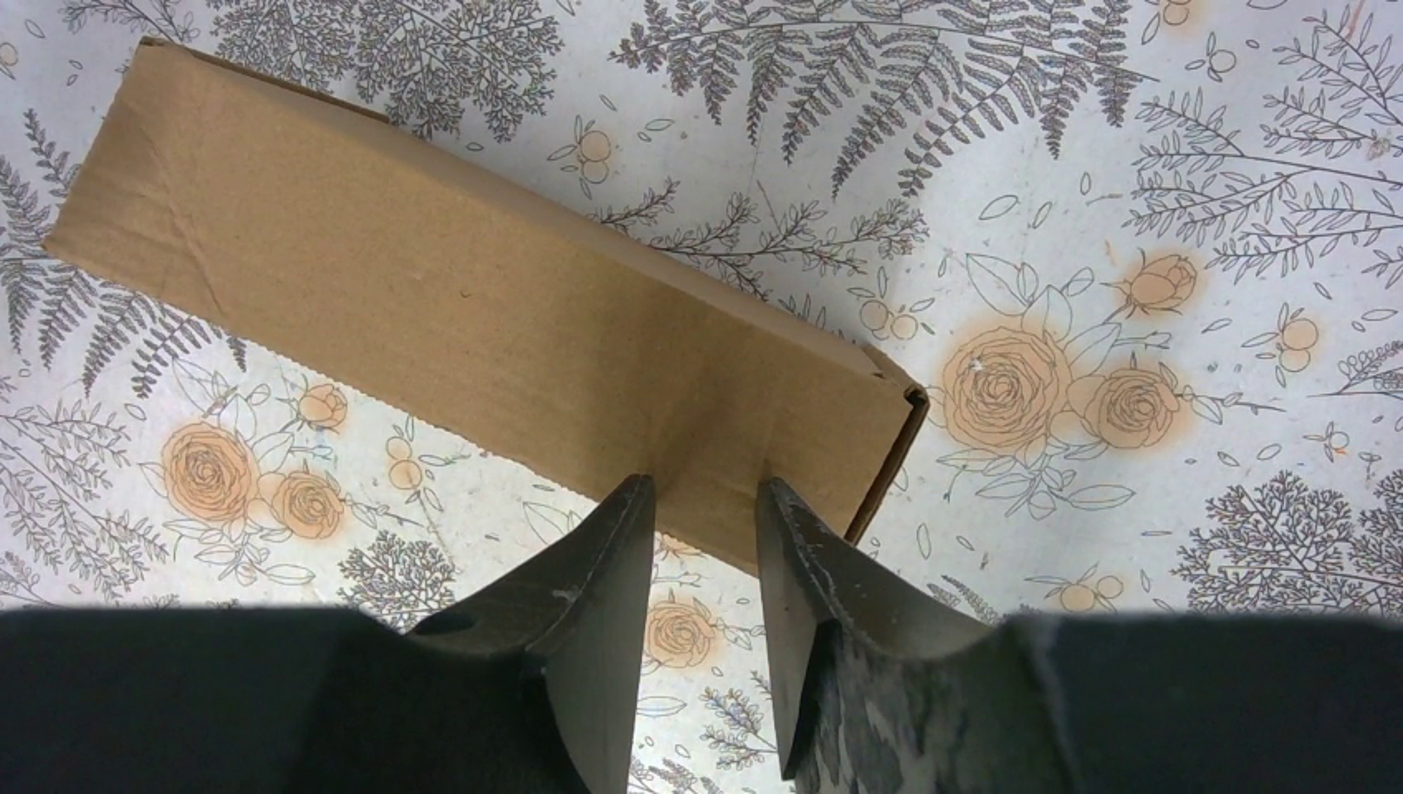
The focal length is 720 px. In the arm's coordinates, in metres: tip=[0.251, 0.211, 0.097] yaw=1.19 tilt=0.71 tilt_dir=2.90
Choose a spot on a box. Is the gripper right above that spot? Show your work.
Box: at (482, 316)
Spot straight below the gripper: (706, 489)
Offset right in the image ≈ -0.047 m
Offset up in the image ≈ 0.036 m
Image right, in the arm's axes = (cos(yaw), sin(yaw)) = (cos(1.19), sin(1.19)) = (0.372, 0.928)
Image up, in the arm's axes = (-sin(yaw), cos(yaw)) = (-0.928, 0.372)
Move = offset right × image right + offset up × image up = -0.047 × (0.372, 0.928) + 0.036 × (-0.928, 0.372) = (-0.051, -0.030) m
Goal = tip + move = (0.251, 0.211) + (-0.051, -0.030) = (0.200, 0.181) m
Length of the move = √((-0.051)² + (-0.030)²) = 0.059 m
Lined up (within 0.02 m)? 0.059 ≥ 0.02, so no
